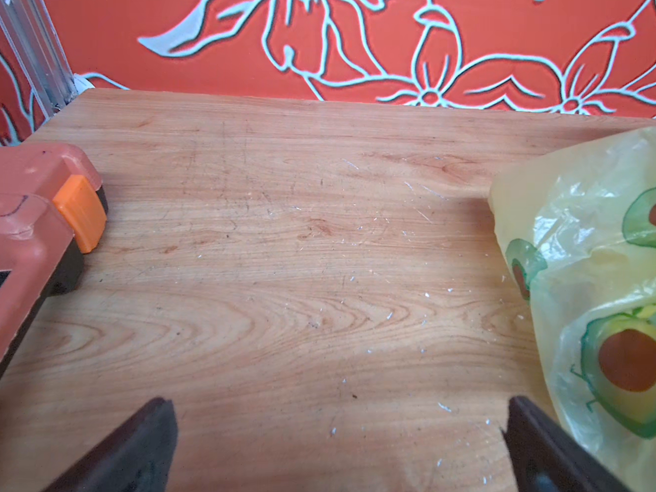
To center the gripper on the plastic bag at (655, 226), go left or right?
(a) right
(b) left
a
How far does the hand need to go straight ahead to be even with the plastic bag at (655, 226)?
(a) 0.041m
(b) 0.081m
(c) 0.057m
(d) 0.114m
b
